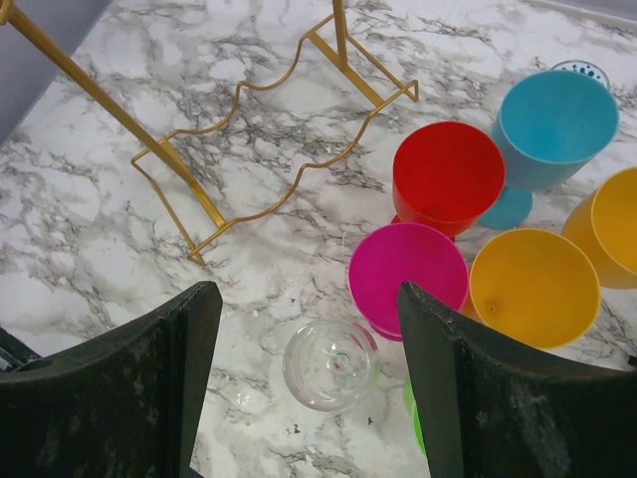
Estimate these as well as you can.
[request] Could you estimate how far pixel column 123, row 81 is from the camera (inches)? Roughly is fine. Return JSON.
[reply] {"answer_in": 23}
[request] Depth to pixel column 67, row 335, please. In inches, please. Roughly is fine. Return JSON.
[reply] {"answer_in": 19}
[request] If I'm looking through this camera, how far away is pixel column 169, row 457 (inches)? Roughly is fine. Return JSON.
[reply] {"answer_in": 4}
